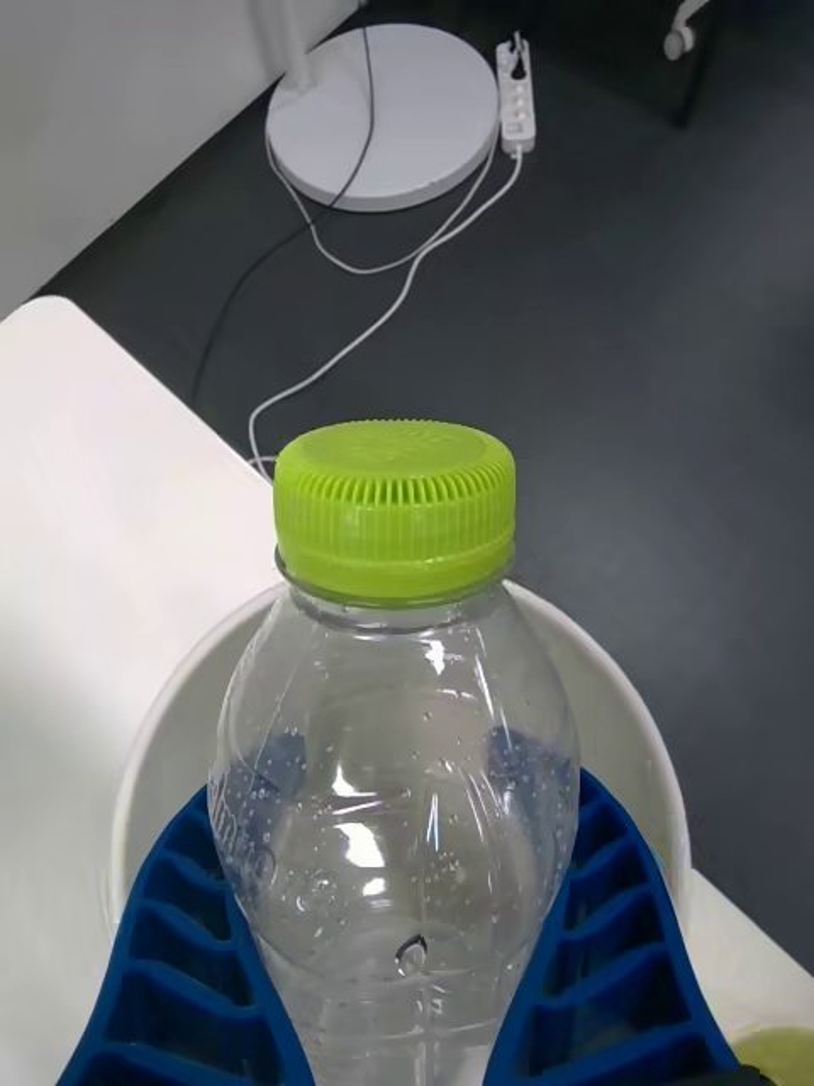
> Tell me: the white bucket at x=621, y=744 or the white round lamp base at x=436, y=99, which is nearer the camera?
The white bucket
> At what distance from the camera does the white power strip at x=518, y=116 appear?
1.539 metres
